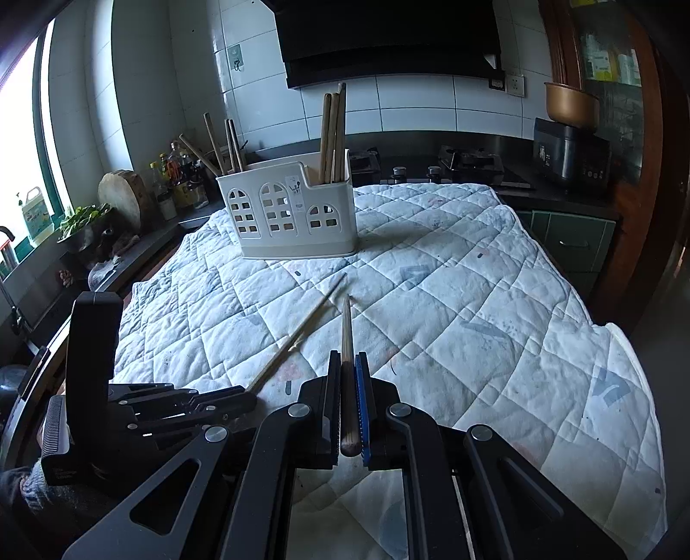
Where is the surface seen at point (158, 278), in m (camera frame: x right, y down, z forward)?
(-0.356, -0.030, 0.421)

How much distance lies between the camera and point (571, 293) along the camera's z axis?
0.241 meters

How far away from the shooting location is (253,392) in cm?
21.1

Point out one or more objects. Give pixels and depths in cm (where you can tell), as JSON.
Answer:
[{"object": "black appliance", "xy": [569, 150]}, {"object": "round wooden board", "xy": [121, 197]}, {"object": "darker chopstick", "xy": [346, 328]}, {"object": "stove", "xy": [470, 165], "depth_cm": 74.1}]

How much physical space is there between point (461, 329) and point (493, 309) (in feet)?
0.160

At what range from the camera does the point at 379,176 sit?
76.7cm

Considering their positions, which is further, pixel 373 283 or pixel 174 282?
pixel 174 282

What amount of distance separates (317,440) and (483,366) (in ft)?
0.605

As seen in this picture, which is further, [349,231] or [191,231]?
[191,231]

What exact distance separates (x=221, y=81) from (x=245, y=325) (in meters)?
1.278

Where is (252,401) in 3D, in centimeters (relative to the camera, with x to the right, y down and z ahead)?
(-7.6, 9.0, 19.9)

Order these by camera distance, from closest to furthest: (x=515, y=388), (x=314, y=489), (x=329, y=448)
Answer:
(x=329, y=448), (x=314, y=489), (x=515, y=388)

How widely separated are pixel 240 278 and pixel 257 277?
3.0 centimetres

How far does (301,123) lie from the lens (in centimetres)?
98.9

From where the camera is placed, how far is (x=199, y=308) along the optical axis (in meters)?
0.324

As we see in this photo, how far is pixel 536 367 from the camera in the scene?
0.603 ft

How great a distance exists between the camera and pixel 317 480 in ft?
0.491

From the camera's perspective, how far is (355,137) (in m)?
0.985
